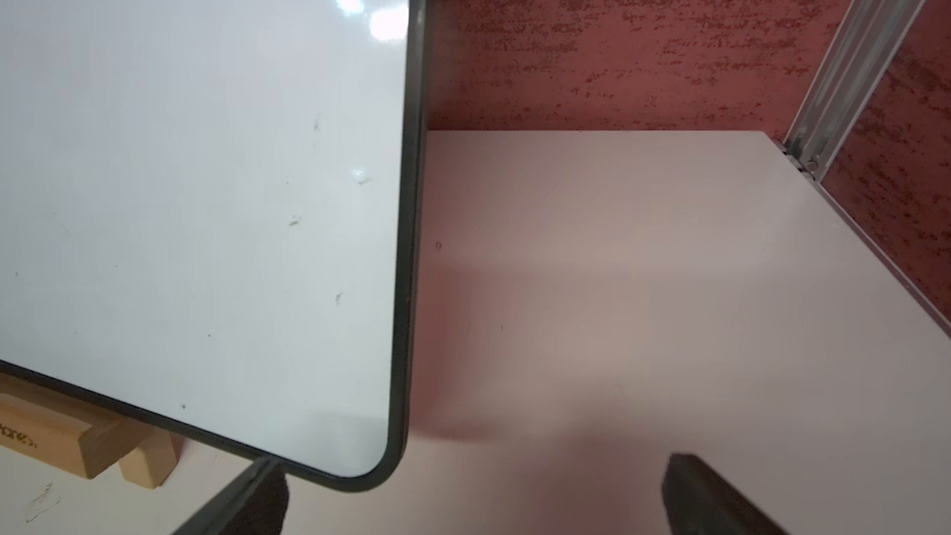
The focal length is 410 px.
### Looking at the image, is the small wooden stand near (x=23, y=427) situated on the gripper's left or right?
Left!

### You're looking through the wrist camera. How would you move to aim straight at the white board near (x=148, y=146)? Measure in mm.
107 millimeters to the left and 57 millimeters up, then it's aligned.

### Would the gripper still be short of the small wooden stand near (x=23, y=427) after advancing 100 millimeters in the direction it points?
no

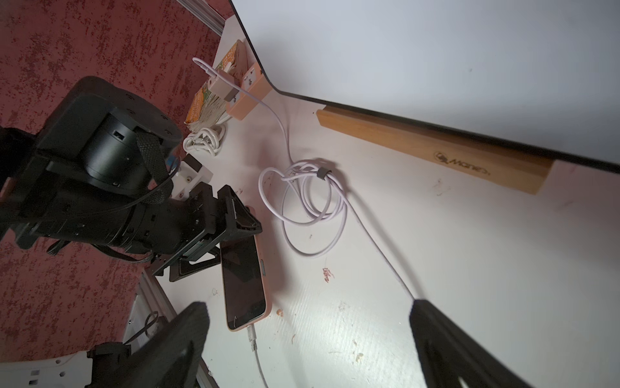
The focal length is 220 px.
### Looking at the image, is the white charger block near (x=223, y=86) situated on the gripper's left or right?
Left!

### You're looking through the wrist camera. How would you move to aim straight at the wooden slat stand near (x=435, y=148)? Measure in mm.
97 millimeters to the right and 41 millimeters up, then it's aligned.

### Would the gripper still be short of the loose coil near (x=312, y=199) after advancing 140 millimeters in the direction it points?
yes

